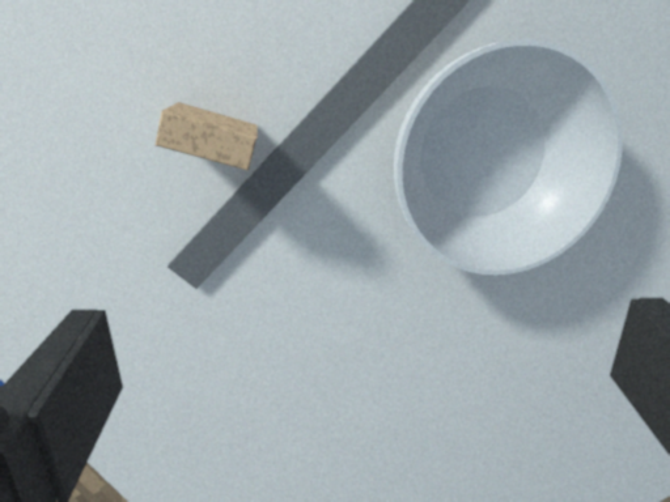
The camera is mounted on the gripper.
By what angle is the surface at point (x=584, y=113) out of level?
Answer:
62°.
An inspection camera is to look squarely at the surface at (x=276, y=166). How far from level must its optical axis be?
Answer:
90°.
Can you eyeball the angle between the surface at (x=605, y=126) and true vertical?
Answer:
9°.
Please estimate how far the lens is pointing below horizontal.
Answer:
69°.
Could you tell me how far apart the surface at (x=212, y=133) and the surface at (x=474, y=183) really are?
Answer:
14.4 cm.
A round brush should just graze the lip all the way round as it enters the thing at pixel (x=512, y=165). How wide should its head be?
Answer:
10.6 cm.
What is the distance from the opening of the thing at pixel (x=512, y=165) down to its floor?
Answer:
3.4 cm.
